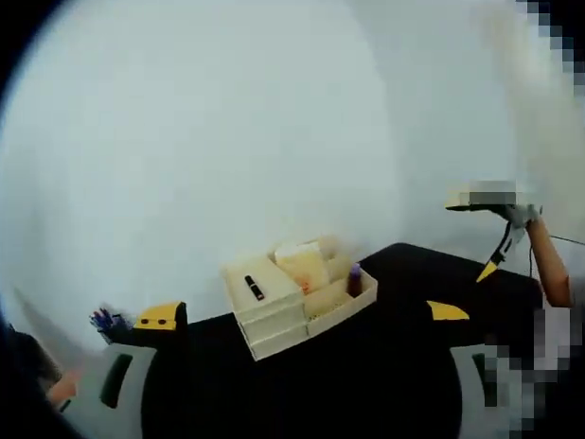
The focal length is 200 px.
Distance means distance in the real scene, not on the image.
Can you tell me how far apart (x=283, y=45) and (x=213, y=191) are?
50.0 cm

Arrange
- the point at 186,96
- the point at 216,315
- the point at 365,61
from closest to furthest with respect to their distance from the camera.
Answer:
the point at 186,96
the point at 216,315
the point at 365,61

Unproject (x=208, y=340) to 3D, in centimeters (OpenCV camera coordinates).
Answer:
(-21.5, 30.5, 40.9)

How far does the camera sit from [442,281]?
1.510ft

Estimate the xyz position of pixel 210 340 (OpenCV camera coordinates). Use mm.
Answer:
(-209, 305, 410)

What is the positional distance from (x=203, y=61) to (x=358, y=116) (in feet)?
1.755

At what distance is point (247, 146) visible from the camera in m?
0.477

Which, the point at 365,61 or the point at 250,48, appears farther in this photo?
the point at 365,61

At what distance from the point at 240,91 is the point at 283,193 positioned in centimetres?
30.8

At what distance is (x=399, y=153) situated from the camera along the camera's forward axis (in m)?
0.696

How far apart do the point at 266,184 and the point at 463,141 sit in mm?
650

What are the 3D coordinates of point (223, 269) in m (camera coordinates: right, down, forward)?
(-0.179, 0.129, 0.490)

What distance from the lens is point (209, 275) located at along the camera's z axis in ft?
1.595

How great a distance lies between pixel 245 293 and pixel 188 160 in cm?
32.9

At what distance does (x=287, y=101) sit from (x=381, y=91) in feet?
1.487

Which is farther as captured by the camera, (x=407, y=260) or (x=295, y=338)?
(x=407, y=260)

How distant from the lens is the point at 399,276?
0.558m

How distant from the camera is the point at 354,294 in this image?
0.486m

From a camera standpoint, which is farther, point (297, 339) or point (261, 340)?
point (297, 339)

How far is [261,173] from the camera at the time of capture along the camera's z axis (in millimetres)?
506

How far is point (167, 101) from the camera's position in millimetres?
358

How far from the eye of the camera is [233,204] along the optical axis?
0.487 meters

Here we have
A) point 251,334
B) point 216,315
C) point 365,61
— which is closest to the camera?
point 251,334
